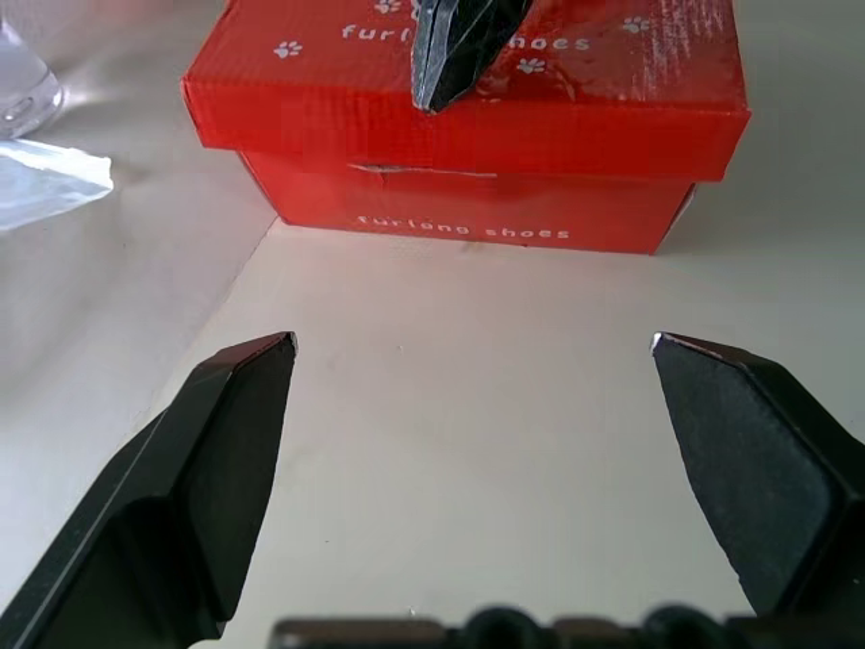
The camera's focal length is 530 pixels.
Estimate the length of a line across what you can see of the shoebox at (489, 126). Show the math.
Actual size ≈ 19.4 cm
Opposite edges: (196, 126), (745, 126)
Apparent size = 745 - 196 = 549 px
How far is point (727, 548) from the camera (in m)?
0.077
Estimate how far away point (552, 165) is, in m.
0.189
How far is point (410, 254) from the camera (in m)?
0.263
